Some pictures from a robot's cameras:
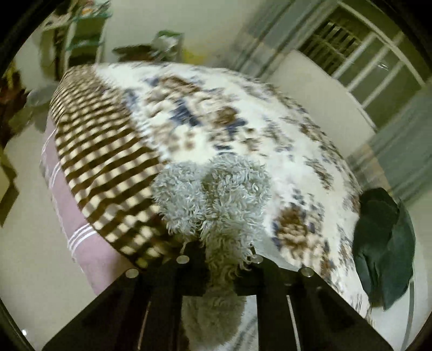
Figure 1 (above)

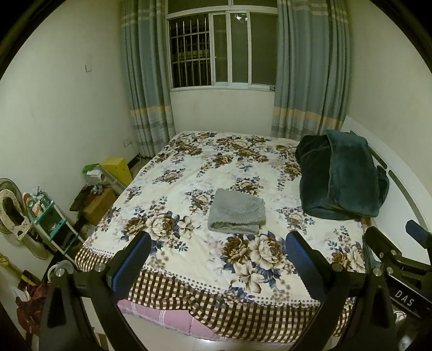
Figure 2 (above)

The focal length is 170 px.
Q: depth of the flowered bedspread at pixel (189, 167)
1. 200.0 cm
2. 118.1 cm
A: 2
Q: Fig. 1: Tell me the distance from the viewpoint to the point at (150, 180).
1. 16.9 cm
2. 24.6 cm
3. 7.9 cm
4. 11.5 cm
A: 2
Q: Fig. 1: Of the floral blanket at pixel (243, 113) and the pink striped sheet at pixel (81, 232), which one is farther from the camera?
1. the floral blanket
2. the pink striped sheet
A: 1
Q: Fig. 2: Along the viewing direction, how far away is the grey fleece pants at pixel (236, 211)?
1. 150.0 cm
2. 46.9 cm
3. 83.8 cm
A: 3
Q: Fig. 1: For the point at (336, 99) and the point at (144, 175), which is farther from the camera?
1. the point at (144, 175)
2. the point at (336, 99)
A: 2
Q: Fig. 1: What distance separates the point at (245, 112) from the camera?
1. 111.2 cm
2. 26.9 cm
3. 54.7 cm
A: 3
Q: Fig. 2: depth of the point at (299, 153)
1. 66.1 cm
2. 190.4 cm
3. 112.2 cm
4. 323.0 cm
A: 3
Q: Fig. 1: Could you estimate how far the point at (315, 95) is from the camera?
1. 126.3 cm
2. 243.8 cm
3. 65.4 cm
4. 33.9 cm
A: 1
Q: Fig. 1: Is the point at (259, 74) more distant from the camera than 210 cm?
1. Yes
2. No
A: 2
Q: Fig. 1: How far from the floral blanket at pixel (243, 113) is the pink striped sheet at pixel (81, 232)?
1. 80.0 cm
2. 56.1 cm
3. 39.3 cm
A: 2
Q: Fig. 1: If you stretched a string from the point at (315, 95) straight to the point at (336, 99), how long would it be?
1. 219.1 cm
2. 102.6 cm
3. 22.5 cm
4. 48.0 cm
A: 3
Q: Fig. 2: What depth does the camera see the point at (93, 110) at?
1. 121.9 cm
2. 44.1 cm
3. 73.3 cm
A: 1
